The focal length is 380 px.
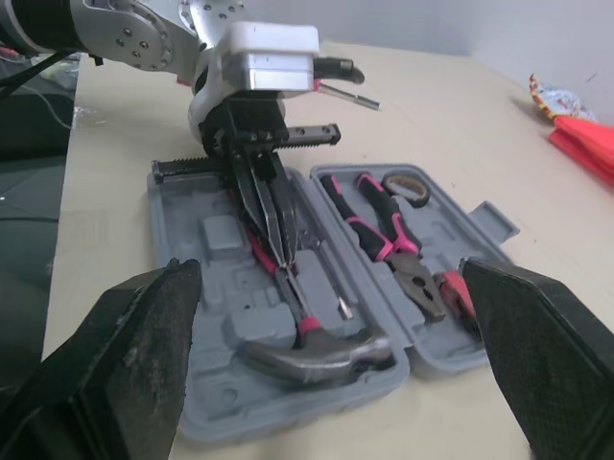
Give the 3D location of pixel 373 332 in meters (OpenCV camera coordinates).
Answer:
(0.037, 0.057, 0.212)

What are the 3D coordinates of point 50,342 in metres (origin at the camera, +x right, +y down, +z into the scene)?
(-0.131, 0.056, 0.188)

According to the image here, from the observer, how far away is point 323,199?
0.983ft

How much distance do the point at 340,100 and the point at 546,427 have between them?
491mm

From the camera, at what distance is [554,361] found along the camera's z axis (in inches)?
2.51

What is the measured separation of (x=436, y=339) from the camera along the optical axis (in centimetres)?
22.6

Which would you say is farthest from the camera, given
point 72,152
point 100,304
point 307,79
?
point 72,152

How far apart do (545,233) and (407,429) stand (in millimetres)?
264

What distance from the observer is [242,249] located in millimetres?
242

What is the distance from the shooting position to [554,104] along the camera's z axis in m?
0.613

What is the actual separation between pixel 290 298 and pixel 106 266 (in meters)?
0.114

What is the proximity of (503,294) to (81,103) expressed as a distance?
0.416 metres

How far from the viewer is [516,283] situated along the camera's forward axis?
0.244ft

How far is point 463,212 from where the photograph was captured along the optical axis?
0.323m

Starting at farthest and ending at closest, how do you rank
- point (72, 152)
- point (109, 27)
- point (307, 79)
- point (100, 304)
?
point (72, 152) > point (109, 27) > point (307, 79) > point (100, 304)

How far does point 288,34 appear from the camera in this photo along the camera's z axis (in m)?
0.180

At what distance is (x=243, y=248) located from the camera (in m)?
0.242

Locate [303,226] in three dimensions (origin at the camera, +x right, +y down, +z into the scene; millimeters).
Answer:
(-3, -4, 274)

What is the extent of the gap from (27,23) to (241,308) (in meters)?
0.254

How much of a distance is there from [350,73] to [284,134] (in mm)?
54

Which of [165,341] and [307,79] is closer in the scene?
[165,341]

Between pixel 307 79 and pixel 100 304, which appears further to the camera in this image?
pixel 307 79

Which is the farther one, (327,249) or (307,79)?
(327,249)
